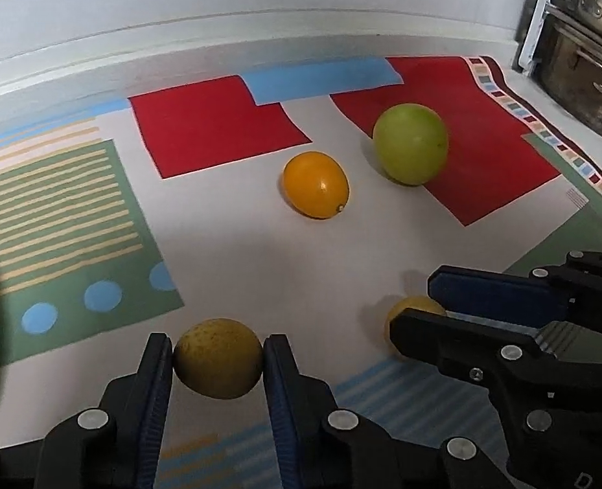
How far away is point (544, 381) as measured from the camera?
88mm

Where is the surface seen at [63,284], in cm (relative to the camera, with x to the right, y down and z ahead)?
(-10.7, 1.9, 15.8)

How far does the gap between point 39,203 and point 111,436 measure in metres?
0.169

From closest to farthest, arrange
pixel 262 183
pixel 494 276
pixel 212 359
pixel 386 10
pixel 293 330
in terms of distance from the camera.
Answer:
pixel 212 359
pixel 494 276
pixel 293 330
pixel 262 183
pixel 386 10

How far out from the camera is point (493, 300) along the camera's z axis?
0.145 m

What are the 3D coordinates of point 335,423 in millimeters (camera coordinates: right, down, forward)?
(9, 38, 80)

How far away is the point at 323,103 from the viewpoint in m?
0.297

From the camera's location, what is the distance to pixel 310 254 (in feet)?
0.648

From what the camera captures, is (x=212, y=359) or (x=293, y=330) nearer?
(x=212, y=359)

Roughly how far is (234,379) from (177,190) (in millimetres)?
133

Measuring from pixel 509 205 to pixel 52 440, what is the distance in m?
0.290

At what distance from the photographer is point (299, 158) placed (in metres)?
0.204

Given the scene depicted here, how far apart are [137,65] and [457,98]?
29.1cm

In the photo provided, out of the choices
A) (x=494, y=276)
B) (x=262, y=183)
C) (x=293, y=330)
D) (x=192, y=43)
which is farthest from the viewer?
(x=192, y=43)

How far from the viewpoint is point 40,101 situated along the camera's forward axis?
0.702 feet

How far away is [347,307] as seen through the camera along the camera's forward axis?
17.9cm

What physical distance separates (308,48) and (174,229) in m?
0.213

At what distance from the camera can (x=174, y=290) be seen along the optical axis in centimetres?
16.9

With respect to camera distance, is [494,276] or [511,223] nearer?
[494,276]

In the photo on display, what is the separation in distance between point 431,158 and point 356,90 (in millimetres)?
122

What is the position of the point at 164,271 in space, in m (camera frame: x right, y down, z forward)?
(-0.062, 0.013, 0.174)

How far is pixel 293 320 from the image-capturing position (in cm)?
17.0

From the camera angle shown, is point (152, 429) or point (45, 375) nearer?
point (152, 429)
